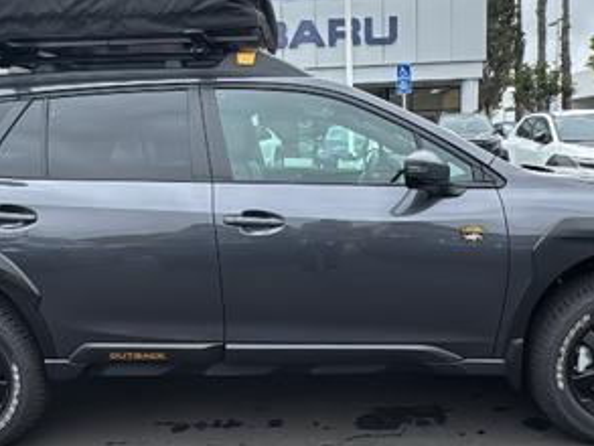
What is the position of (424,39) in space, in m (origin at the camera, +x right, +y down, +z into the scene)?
(4.54, -6.53, 24.05)

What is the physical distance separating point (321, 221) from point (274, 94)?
0.66 metres

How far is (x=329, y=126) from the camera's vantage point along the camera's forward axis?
306 centimetres

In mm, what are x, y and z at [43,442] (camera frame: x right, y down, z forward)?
(-1227, 1065, 3221)

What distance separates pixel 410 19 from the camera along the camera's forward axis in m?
23.9

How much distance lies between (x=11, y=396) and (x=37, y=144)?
116 cm

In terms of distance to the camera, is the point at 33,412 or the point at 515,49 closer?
the point at 33,412

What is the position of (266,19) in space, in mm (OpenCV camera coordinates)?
(-162, -1081, 3576)

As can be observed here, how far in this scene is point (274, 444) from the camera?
3.14 metres

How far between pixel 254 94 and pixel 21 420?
1.85 metres

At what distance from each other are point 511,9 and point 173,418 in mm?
53553

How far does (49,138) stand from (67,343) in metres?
0.94

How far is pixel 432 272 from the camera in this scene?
291 centimetres

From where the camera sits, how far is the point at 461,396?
3.65 meters

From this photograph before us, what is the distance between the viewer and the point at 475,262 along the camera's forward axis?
114 inches

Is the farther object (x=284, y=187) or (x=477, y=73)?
(x=477, y=73)

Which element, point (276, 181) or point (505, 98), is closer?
point (276, 181)

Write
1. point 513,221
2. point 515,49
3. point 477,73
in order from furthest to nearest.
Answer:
1. point 515,49
2. point 477,73
3. point 513,221

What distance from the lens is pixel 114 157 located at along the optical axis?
9.97 feet

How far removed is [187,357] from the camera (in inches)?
119

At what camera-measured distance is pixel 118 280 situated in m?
2.94

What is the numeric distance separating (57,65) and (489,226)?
2.25 meters

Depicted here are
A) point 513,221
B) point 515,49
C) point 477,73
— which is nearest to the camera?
point 513,221
